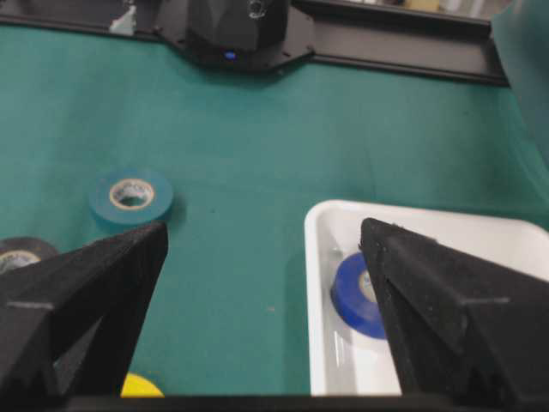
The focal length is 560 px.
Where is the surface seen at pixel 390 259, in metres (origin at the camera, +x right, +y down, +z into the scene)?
(0.027, 0.010, 0.125)

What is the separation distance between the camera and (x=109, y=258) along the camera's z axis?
0.12 meters

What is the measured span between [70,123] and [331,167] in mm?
264

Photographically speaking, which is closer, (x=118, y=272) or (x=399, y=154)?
(x=118, y=272)

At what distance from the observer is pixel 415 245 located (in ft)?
0.40

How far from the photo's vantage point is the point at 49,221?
0.46m

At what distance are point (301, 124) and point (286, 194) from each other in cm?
11.3

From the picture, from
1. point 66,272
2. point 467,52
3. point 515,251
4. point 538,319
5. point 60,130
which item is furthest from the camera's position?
point 467,52

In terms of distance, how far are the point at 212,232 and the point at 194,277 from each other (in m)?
0.05

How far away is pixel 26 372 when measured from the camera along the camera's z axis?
83mm

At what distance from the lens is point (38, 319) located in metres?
0.09

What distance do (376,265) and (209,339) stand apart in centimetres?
28.5

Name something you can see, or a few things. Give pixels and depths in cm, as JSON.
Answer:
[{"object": "black roll", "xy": [17, 254], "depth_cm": 41.7}, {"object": "blue roll", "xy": [352, 296], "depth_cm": 41.9}, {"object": "teal roll", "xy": [131, 194], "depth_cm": 48.5}]

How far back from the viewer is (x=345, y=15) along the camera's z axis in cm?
77.4

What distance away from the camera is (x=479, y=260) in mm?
112

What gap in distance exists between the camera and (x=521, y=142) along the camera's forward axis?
25.05 inches

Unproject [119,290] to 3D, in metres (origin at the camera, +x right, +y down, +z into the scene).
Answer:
(-0.033, 0.017, 0.120)
